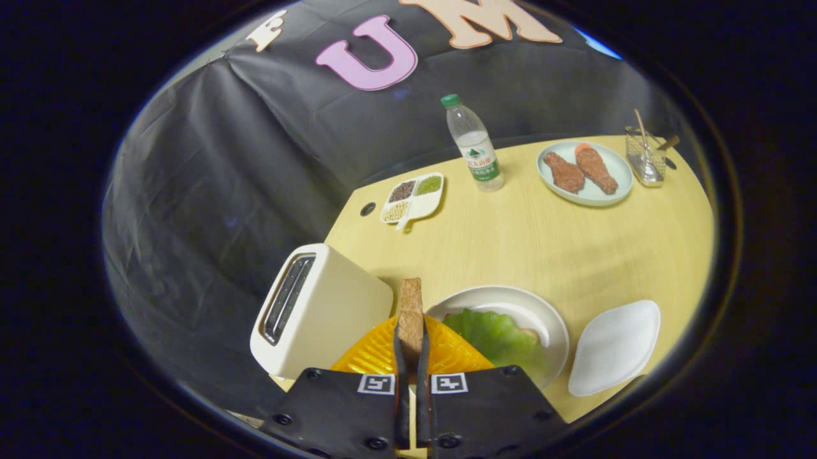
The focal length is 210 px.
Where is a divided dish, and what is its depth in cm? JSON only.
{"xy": [413, 198], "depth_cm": 48.4}
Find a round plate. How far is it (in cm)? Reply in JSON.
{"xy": [542, 312], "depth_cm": 19.8}
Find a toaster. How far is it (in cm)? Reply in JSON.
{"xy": [320, 310], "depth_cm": 20.5}
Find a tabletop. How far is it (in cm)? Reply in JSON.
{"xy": [542, 242], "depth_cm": 27.4}
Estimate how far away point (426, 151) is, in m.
0.615
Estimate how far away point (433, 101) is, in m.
0.458
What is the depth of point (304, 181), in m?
0.706
